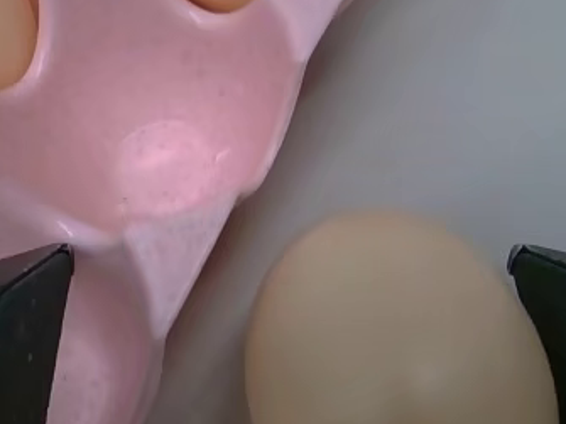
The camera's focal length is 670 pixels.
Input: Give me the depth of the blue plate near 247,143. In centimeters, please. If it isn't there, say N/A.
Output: N/A
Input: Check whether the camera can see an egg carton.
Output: Yes.
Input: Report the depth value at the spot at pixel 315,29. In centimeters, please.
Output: 10 centimeters.
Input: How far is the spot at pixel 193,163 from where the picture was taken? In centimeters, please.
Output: 12 centimeters.
